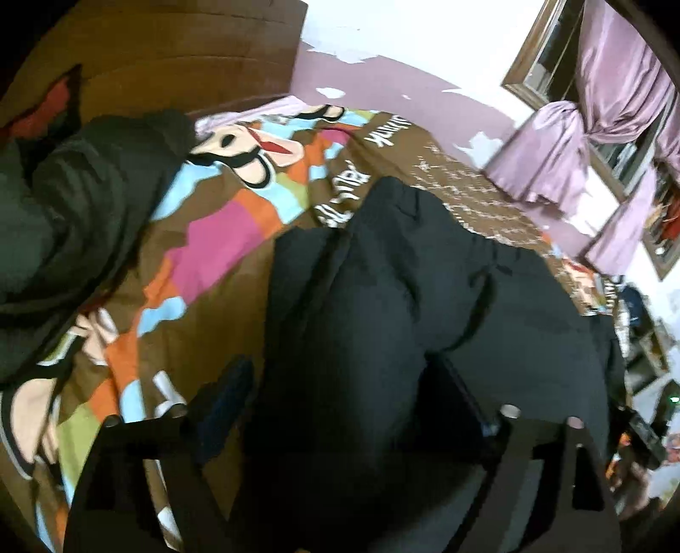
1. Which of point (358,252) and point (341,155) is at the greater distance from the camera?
point (341,155)
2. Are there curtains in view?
Yes, pinkish-purple curtains hang at the upper right.
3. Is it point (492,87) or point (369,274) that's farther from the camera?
point (492,87)
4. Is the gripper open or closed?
It is open.
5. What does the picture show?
A gripper is over a bed with a colorful brown patterned cover and dark fabric lying on it, near a peeling wall and pinkish-purple curtains.
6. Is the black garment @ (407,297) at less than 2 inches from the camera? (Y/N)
N
